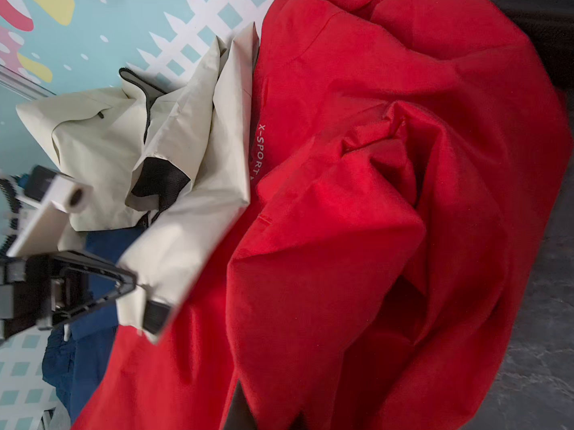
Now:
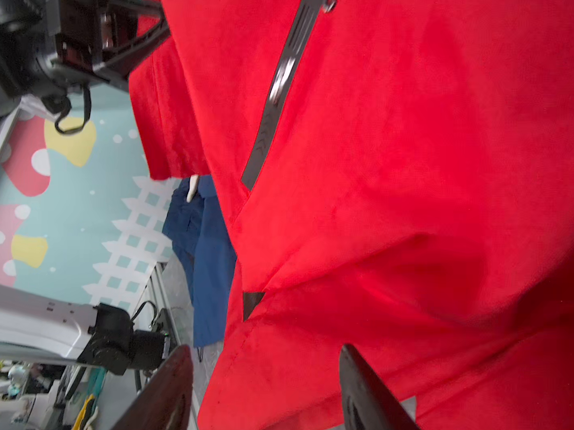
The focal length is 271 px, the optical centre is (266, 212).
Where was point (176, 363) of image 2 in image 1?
on the gripper
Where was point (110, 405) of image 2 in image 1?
out of view
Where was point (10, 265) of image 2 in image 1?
out of view
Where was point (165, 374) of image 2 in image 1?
on the gripper
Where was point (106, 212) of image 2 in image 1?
out of view
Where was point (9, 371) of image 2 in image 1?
out of view
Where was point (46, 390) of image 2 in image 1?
out of view
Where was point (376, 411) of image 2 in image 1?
on the gripper
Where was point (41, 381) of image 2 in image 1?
out of view
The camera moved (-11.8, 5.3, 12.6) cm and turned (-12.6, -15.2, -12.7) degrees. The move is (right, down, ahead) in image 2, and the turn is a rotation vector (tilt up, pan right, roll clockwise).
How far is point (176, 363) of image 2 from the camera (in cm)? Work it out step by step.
Same point in image 1: it moves with the camera, so can't triangulate
Depth ~ 8.4 cm
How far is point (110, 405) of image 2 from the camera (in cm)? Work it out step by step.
Same point in image 1: out of view, so can't triangulate
Depth ~ 66.0 cm
